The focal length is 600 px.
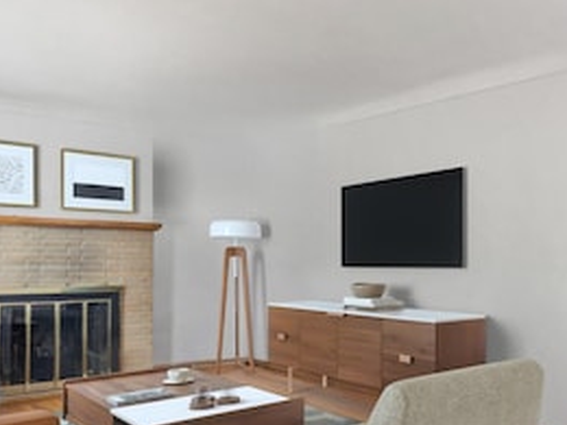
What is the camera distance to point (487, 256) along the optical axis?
389 centimetres

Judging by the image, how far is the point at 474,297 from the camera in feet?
13.0

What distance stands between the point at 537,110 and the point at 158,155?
3.48 metres

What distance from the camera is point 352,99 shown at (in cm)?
479

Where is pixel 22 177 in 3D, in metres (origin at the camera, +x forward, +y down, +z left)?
(5.25, -0.25, 1.97)

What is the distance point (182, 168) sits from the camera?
5.93 metres

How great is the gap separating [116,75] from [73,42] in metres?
0.62

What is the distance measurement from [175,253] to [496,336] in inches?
125

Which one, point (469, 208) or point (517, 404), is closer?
point (517, 404)

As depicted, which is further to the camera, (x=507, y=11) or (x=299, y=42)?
(x=299, y=42)

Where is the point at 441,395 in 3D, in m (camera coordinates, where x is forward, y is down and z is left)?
(1.47, 0.47, -0.41)

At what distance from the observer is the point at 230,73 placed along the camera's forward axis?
14.0 feet

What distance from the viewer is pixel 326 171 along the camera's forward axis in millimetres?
5512

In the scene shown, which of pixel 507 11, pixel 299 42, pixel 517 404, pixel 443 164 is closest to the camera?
pixel 517 404

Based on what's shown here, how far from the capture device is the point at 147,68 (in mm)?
4248

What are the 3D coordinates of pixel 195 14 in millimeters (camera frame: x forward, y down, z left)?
(3260, -989, 406)

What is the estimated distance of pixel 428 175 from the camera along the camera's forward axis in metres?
4.36

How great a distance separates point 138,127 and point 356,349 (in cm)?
292

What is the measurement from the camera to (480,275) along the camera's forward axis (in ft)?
12.9

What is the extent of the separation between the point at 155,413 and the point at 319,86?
2591 millimetres

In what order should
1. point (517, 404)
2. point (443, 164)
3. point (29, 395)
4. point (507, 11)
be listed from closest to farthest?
point (517, 404)
point (507, 11)
point (443, 164)
point (29, 395)

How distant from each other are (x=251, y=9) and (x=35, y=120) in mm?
2840
